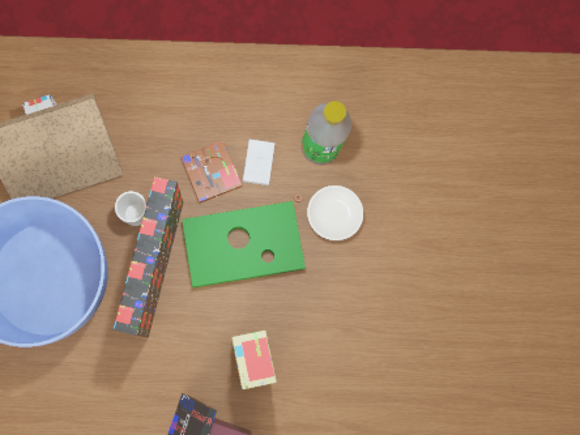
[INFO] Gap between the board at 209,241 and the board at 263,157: 3 centimetres
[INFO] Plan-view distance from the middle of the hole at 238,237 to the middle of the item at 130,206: 16 centimetres
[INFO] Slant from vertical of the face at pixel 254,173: 90°
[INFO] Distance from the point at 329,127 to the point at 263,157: 16 centimetres
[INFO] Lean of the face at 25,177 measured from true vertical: 41°
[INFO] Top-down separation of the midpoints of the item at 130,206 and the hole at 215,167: 14 centimetres
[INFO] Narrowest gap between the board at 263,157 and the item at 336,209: 7 centimetres
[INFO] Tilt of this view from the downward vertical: 12°
